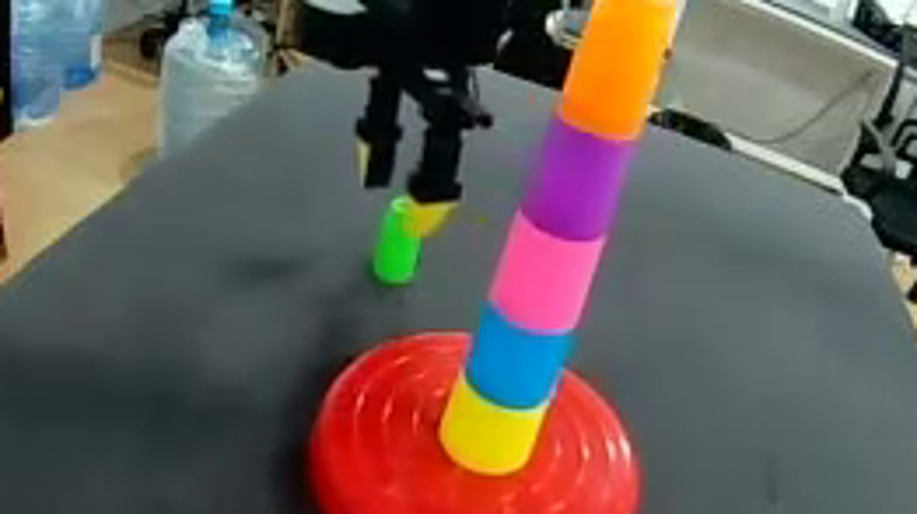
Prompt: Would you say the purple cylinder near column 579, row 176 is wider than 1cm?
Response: Yes

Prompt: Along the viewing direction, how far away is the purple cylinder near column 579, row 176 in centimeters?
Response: Approx. 27.1cm

